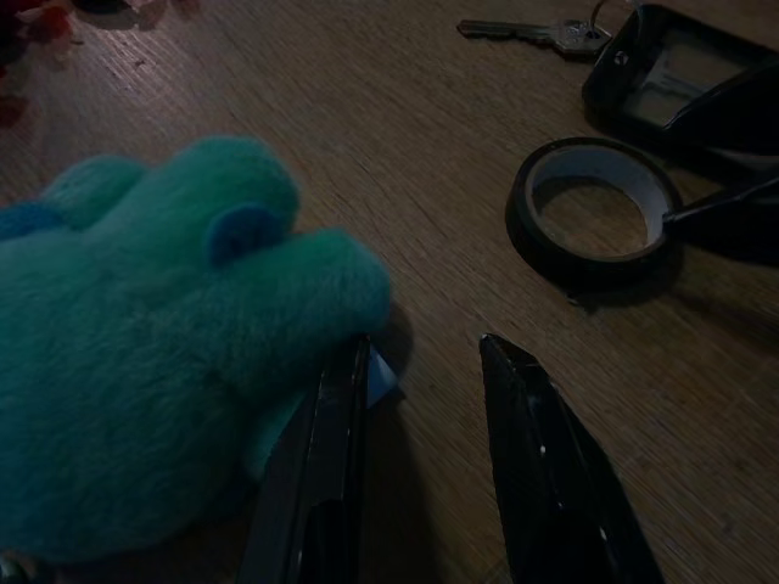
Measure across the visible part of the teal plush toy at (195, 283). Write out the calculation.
Real span ~ 7.7 cm
Endpoints: (195, 144), (195, 518)
Span in pixels = 518 - 144 = 374 px
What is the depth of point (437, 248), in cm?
14.2
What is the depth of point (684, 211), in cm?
12.8
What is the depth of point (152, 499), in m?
0.084
